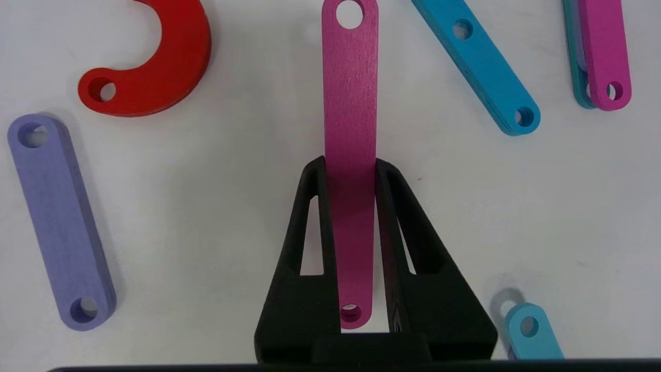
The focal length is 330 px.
Before I go further, how long is the purple bar @ 59,221?
Options: 4.9 centimetres | 8.8 centimetres

8.8 centimetres

How far is the red C-curve from where the picture was taken?
Options: 13.4 centimetres | 6.8 centimetres

13.4 centimetres

